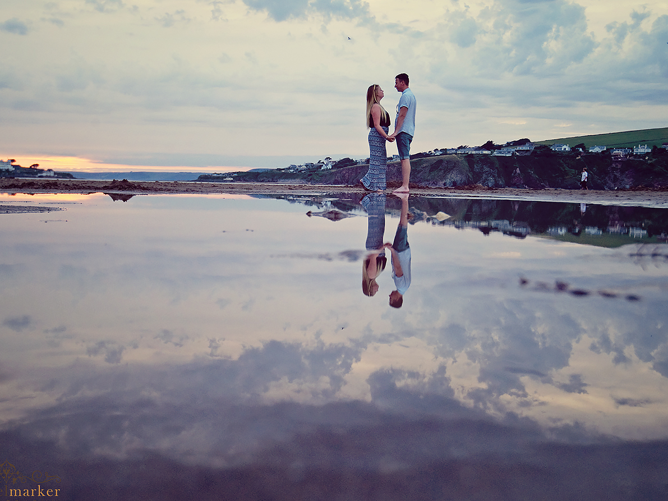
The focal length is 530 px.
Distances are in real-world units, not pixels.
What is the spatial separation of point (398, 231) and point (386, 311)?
153 inches

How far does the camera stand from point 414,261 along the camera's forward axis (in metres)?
4.52

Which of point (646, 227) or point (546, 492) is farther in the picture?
point (646, 227)

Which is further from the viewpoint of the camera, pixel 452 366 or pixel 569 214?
pixel 569 214

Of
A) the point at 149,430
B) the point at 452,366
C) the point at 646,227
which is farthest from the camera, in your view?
the point at 646,227

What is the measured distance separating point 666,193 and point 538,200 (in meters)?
4.76

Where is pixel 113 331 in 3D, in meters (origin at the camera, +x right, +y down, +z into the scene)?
(-1.01, 0.37, 2.44)

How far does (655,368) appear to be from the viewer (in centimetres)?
205

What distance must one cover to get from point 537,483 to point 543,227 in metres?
7.08

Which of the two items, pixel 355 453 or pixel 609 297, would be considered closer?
pixel 355 453

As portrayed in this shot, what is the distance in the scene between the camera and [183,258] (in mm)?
4543

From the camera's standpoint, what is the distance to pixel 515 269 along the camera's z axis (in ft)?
13.9

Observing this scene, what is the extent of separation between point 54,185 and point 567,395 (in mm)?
22093

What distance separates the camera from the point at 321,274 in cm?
391

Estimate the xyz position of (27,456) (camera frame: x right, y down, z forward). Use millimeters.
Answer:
(-800, 539, 1402)

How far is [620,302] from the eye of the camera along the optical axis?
3124mm

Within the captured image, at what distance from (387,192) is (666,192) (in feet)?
32.2

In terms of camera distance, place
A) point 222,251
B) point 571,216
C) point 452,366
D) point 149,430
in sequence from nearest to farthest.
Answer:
point 149,430 → point 452,366 → point 222,251 → point 571,216

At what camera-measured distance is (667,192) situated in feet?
59.3

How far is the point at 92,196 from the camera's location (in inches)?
593

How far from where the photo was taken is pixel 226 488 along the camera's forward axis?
50.5 inches

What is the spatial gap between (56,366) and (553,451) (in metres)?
1.75

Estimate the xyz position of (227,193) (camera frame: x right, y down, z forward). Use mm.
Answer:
(-3513, -1902, 17524)
